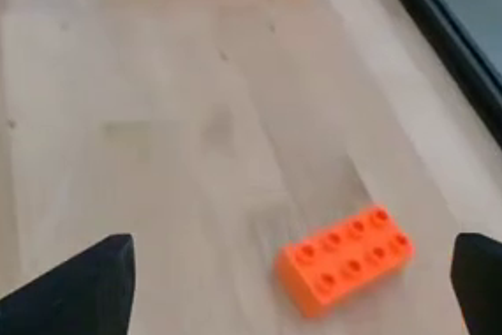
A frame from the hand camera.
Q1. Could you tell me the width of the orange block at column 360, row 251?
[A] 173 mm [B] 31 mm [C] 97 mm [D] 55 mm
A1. B

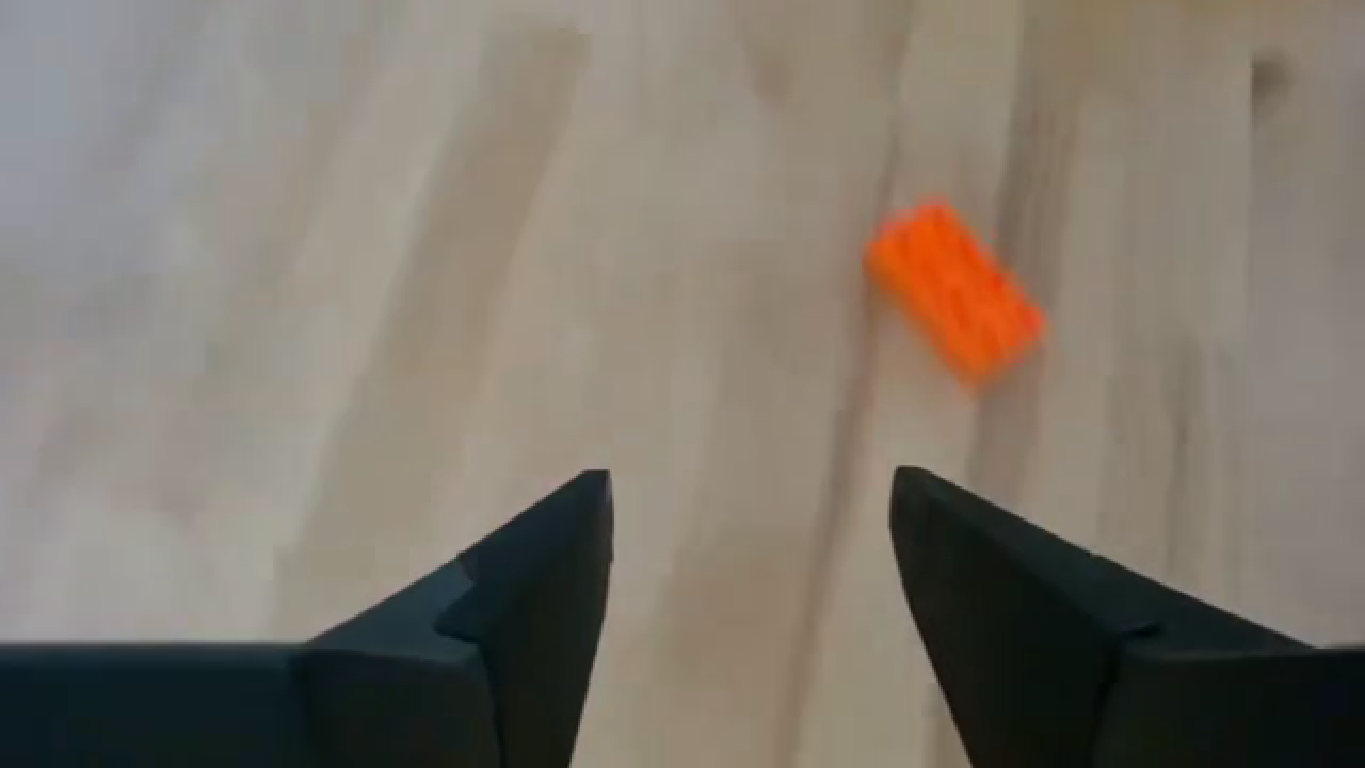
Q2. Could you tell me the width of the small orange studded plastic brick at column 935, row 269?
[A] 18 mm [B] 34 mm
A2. B

